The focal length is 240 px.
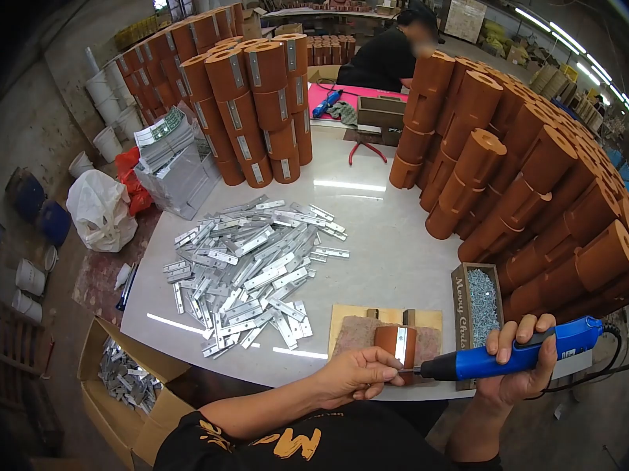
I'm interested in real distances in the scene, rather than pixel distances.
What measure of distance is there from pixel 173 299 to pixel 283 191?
418 mm

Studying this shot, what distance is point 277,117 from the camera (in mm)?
493

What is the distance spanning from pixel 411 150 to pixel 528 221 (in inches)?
12.78

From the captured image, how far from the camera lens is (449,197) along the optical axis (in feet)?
1.554

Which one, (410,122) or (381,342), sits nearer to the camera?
(381,342)

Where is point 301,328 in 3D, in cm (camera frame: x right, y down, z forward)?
(-2.8, 18.9, 47.2)

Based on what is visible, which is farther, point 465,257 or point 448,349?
point 465,257

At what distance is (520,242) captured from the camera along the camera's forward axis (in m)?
0.395

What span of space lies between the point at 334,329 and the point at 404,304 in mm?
166

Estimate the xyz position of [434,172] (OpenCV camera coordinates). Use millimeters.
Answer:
(289, -160, 528)

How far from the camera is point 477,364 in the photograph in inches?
7.51

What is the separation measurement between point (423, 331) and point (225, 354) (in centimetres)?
42.1

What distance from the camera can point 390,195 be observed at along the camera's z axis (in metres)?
0.656

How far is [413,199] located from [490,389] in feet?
1.793

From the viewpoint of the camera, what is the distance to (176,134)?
485 mm

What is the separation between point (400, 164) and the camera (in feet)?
1.991

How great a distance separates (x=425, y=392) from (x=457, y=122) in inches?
21.69

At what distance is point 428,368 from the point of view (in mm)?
244

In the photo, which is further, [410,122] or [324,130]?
[324,130]

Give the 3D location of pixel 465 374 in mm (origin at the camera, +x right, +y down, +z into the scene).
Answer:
(168, 155, 201)

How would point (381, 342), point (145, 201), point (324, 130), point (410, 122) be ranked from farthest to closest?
point (324, 130), point (145, 201), point (410, 122), point (381, 342)

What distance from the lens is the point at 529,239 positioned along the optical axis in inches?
14.66

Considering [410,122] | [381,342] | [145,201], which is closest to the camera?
[381,342]
